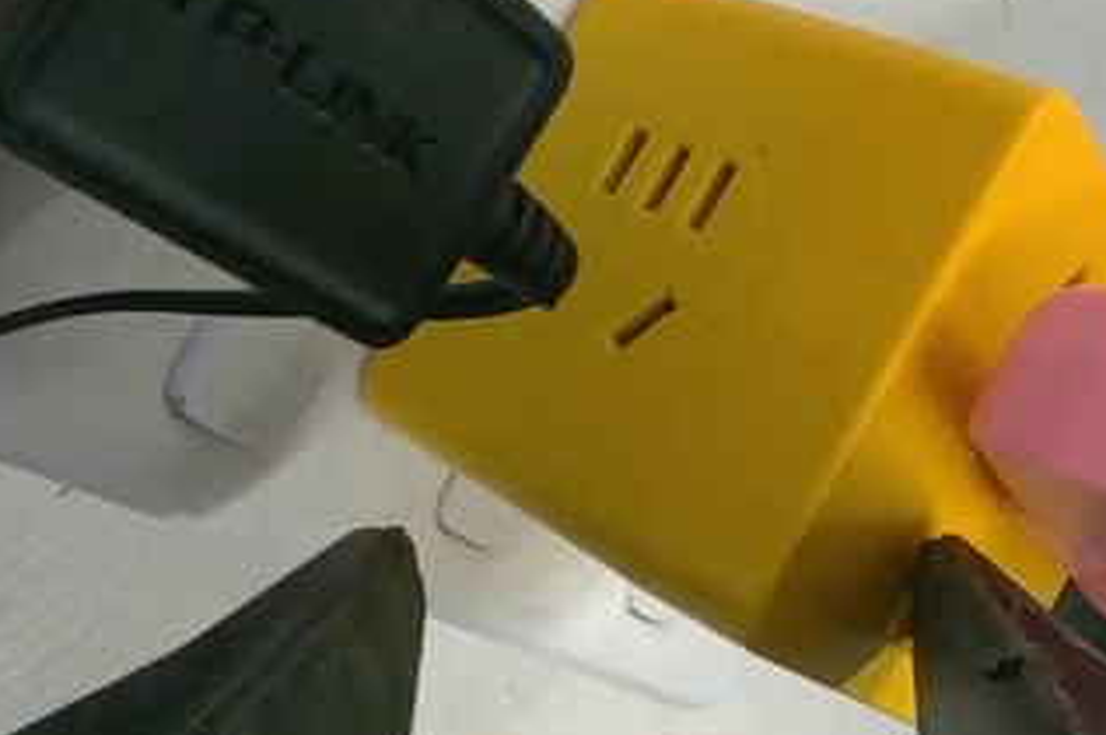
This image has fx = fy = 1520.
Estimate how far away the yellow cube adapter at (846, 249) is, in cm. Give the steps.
Physical size ≈ 5.7 cm
Edges: (651, 589), (955, 61)
Size in pixels = √((955 - 651)² + (589 - 61)²) = 609 px
Depth = focal length · physical size / size in pixels = 1520 · 5.7 / 609 = 14.2 cm
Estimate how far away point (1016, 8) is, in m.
0.29
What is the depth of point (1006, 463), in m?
0.13
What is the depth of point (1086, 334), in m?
0.12
